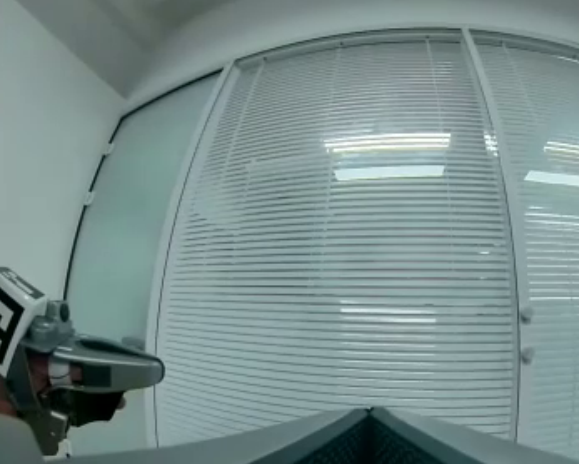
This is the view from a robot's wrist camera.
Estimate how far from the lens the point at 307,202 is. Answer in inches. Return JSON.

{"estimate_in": 30.6}

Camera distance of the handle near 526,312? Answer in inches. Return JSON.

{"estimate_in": 15.2}

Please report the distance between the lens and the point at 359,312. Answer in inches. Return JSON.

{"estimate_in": 23.1}

